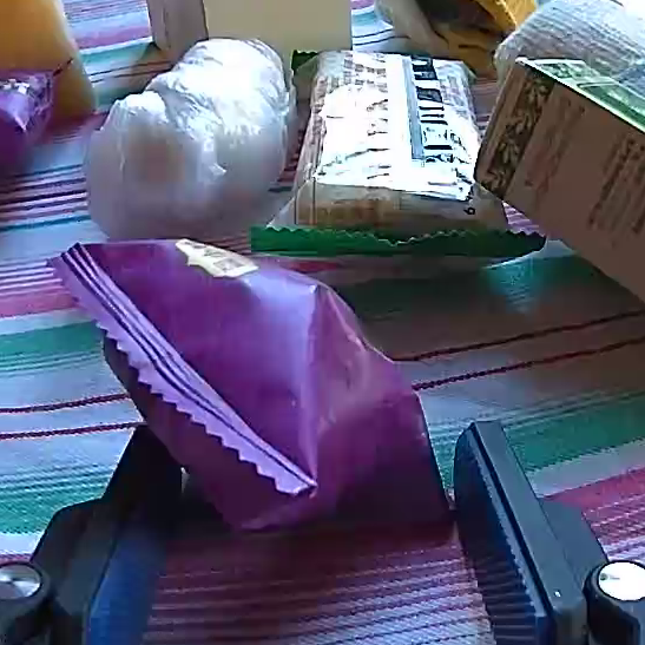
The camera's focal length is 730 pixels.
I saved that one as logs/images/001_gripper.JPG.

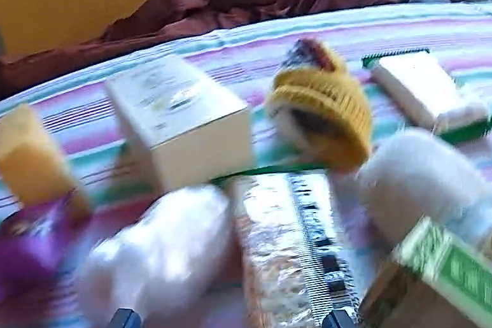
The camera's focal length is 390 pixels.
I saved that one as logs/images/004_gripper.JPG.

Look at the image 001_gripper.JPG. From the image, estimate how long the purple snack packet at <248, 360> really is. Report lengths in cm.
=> approximately 5.8 cm
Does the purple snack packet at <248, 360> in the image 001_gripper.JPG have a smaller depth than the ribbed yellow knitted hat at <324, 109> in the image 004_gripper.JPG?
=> yes
